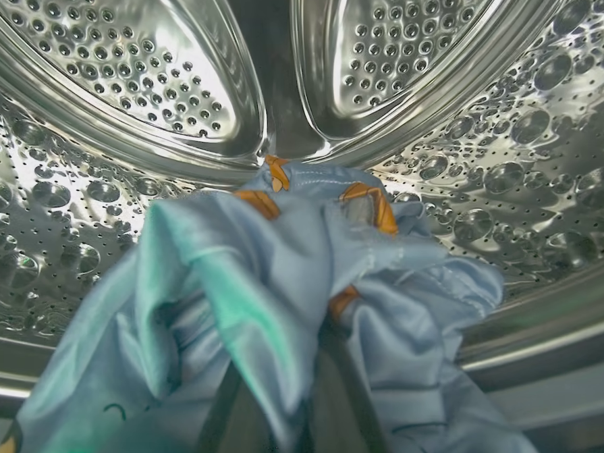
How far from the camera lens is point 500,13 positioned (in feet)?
0.88

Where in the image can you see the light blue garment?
(257, 281)

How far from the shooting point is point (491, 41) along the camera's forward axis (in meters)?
0.28

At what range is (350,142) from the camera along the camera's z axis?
1.121 feet

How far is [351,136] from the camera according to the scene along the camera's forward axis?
1.113ft

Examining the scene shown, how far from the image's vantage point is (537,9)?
251 millimetres

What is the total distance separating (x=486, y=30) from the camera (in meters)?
0.28

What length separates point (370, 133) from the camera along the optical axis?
13.11 inches
